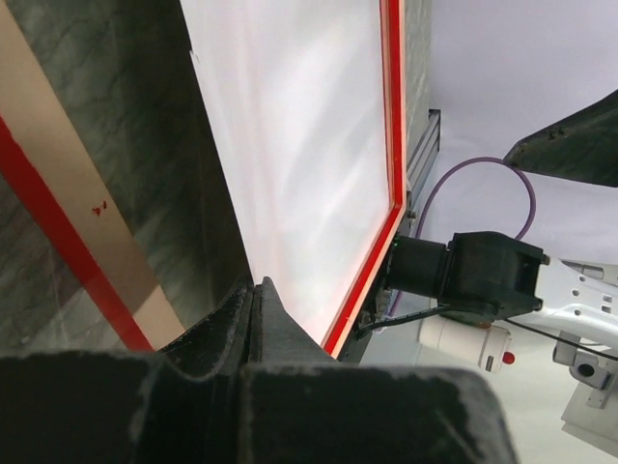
What's the range from the camera to the spot at pixel (464, 270)?
Approximately 42.7 centimeters.

What's the range from the camera to the spot at pixel (389, 263)?
Approximately 47.0 centimeters.

What's the range from the camera to the spot at pixel (480, 138)?
Approximately 65.5 centimeters.

